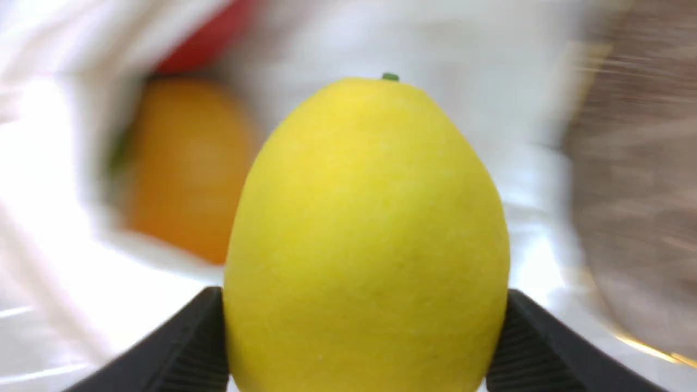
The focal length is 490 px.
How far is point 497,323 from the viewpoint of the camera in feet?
0.347

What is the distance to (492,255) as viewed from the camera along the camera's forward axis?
102mm

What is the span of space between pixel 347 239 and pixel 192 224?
5.86 inches

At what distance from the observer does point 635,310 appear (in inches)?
9.98

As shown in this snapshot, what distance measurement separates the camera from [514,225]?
0.836ft

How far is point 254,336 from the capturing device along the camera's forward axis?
0.097 m

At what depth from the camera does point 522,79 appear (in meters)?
0.245

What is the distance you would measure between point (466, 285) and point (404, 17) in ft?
0.596

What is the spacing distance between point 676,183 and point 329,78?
18.3 cm

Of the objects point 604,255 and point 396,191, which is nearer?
point 396,191

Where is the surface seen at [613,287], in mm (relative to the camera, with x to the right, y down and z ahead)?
(136, 44, 256)

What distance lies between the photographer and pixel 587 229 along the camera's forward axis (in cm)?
25.5

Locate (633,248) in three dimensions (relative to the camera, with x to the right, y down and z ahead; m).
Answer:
(0.144, 0.024, 0.252)

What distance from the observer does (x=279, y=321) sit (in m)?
0.093

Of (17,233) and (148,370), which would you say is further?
(17,233)

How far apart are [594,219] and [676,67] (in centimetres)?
8.2

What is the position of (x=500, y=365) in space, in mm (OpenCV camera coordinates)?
(34, 37, 113)

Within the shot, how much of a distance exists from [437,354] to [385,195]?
3.3cm

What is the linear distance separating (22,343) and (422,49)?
0.942 feet

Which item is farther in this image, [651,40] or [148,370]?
[651,40]

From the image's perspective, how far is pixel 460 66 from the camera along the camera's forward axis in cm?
24.6
